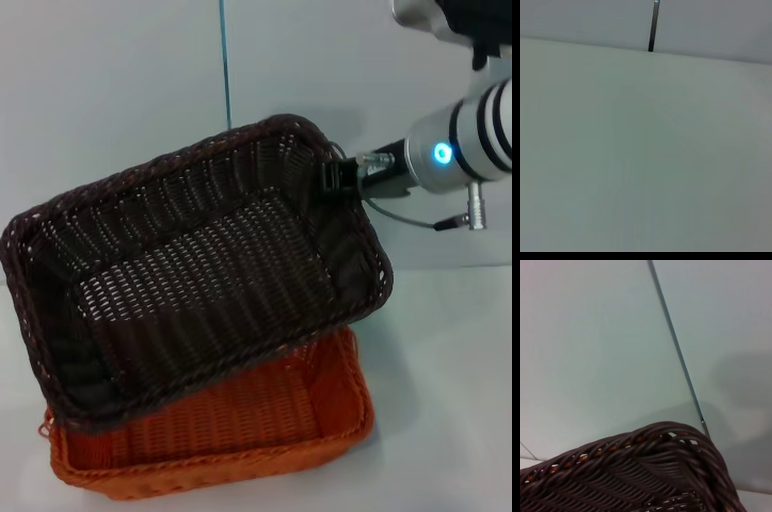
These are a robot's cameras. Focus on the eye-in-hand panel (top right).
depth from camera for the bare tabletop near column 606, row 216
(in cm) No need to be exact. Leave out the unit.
31
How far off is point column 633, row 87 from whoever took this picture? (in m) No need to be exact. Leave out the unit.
0.42
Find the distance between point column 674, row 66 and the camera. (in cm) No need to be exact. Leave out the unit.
46
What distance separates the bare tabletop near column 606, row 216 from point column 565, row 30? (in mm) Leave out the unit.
208
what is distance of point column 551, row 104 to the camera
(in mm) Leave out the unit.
393
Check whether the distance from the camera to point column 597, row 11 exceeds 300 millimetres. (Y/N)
Y.
